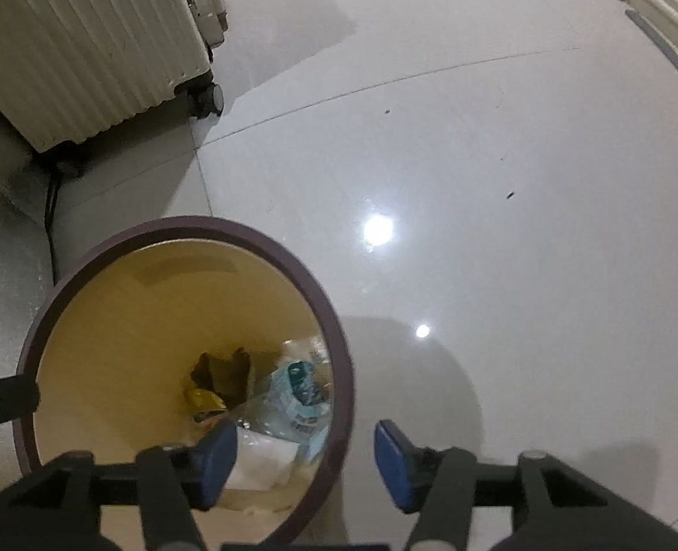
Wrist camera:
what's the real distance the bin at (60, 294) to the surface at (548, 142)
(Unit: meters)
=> 0.688
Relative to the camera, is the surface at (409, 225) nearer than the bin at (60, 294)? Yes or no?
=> no
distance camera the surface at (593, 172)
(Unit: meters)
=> 0.595
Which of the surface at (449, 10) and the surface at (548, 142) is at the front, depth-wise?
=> surface at (548, 142)
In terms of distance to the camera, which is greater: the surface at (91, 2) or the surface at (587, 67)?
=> surface at (587, 67)
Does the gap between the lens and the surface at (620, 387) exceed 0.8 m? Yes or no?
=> no
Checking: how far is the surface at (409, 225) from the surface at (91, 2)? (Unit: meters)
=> 0.551
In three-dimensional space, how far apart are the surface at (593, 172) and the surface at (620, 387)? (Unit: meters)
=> 0.337
